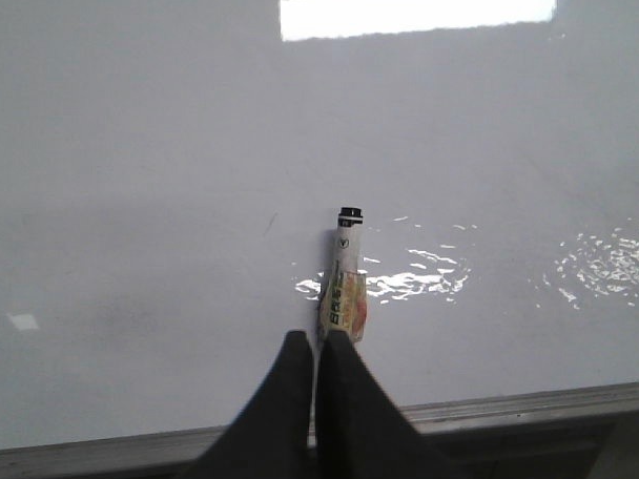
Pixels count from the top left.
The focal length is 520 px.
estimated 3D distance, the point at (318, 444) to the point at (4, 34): 13.0 inches
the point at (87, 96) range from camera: 12.5 inches
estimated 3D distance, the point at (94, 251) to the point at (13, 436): 4.5 inches
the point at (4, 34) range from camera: 12.3 inches
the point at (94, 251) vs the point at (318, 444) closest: the point at (318, 444)
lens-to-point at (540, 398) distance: 13.6 inches
